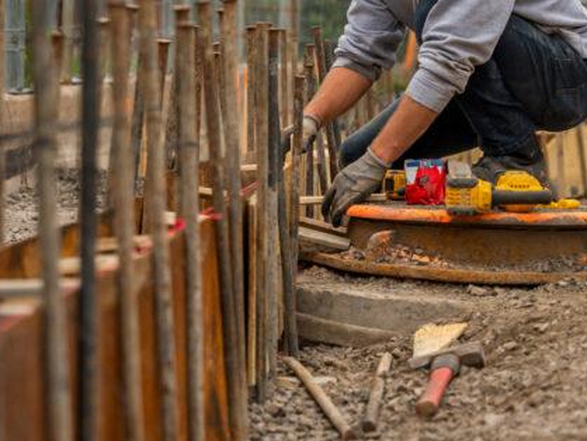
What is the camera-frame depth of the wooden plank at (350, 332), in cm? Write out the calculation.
Edges: (296, 322), (395, 339)
True size across the line of sight ≈ 34.3 cm
Size in the image = √((395 − 296)² + (339 − 322)²) = 100 px
Focal length ≈ 1590 px
Distance from the camera = focal length × true size / size in the image = 1590 × 34.3 / 100 = 545.4 cm
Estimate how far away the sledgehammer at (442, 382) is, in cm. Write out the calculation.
Edges: (481, 346), (415, 413)
True size across the line of sight ≈ 27.4 cm
Size in the image = √((481 − 415)² + (413 − 346)²) = 94 px
Distance from the camera = focal length × true size / size in the image = 1590 × 27.4 / 94 = 463.5 cm
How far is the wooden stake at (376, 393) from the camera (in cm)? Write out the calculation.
Edges: (387, 352), (367, 433)
True size across the line of sight ≈ 23.8 cm
Size in the image = √((387 − 367)² + (433 − 352)²) = 83 px
Distance from the camera = focal length × true size / size in the image = 1590 × 23.8 / 83 = 455.9 cm
